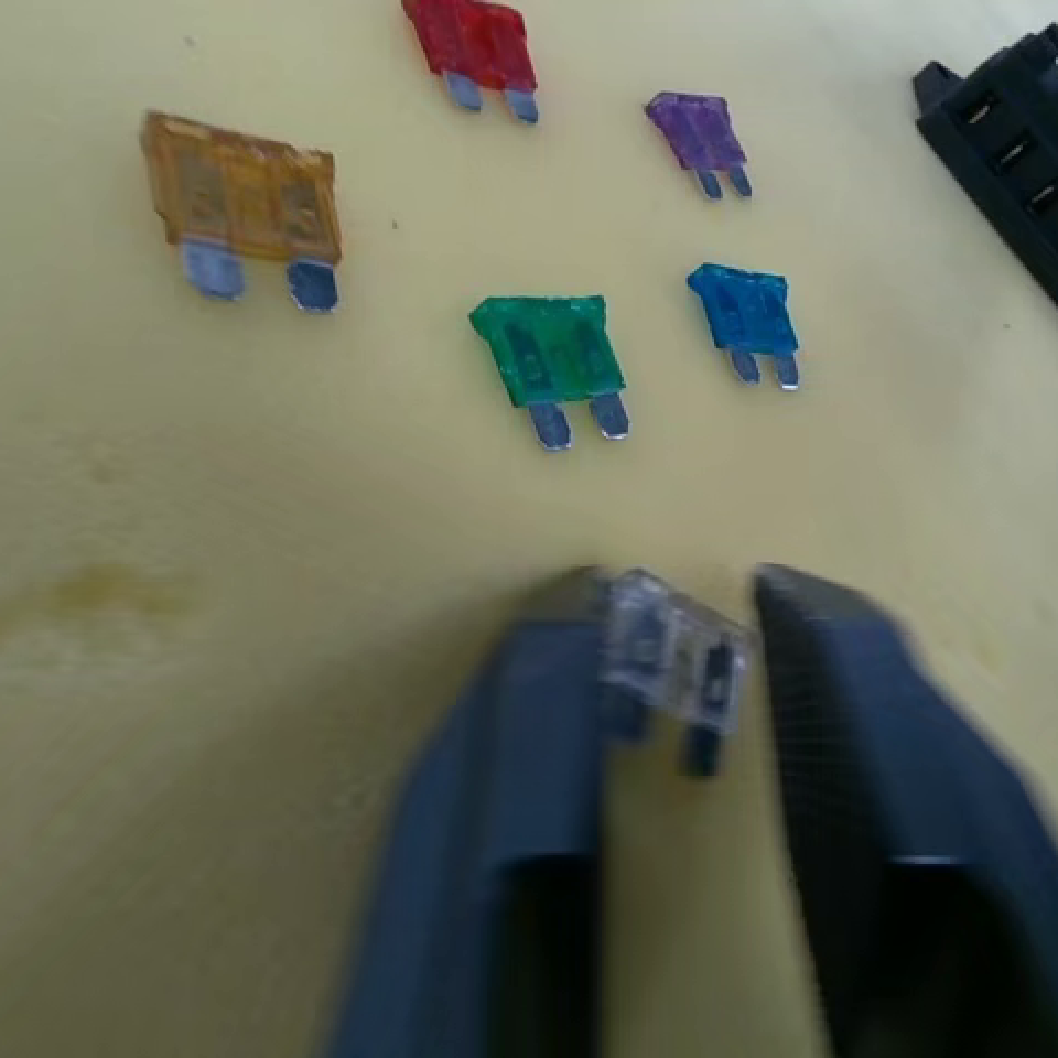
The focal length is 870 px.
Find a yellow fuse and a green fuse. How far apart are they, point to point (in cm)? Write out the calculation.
Yellow fuse: at (236, 197), depth ≈ 9.7 cm
Green fuse: at (549, 347), depth ≈ 11.5 cm
Difference across the image ≈ 3.7 cm
Depth difference = 11.5 − 9.7 = 1.8 cm
Distance = √(difference across the image² + depth difference²) = √(3.7² + 1.8²) = 4.1 cm
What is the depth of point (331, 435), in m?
0.094
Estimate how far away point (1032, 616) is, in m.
0.157
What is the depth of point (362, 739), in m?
0.082
